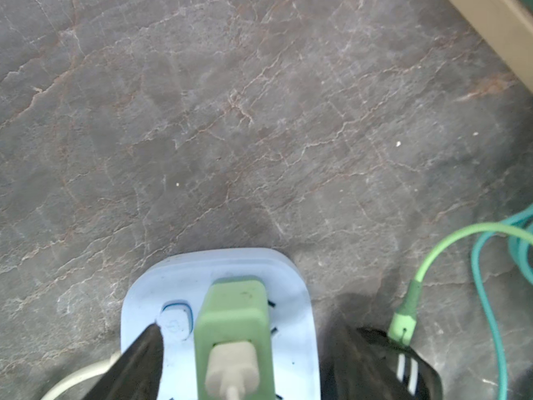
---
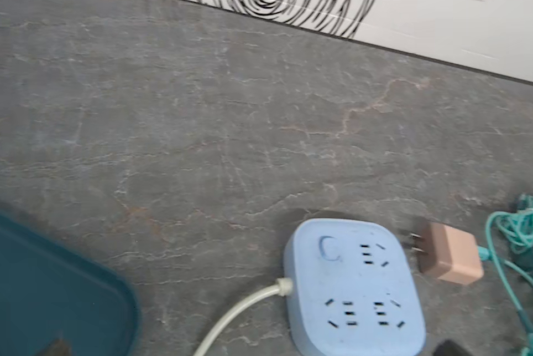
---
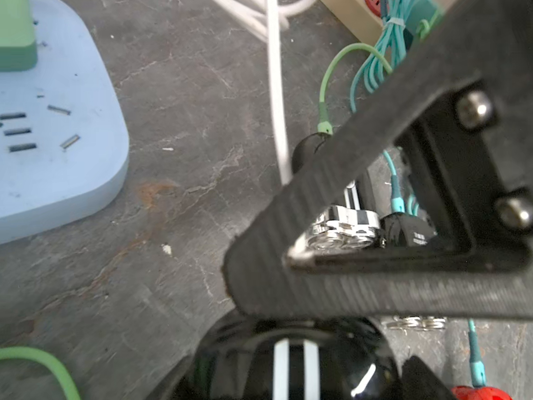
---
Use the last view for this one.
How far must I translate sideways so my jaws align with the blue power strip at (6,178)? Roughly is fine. Left: 0.10 m
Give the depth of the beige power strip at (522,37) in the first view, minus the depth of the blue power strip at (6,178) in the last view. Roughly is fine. 0.04 m
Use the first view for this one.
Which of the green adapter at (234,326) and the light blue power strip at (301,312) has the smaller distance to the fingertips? The green adapter
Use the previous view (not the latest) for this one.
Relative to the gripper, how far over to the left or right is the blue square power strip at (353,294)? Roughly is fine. Right: 0.07 m
